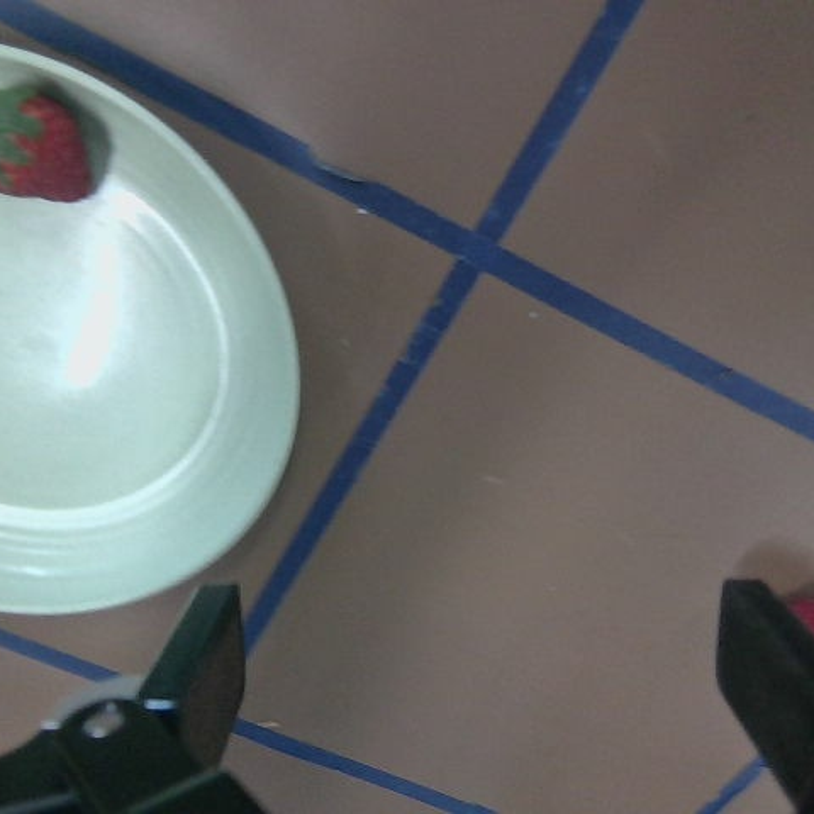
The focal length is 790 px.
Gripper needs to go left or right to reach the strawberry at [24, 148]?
left
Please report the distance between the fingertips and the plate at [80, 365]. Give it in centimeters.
approximately 17.5 cm
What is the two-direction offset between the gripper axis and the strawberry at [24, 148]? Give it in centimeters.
left 12.1 cm; up 9.5 cm
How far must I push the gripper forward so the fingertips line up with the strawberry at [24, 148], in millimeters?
approximately 75 mm
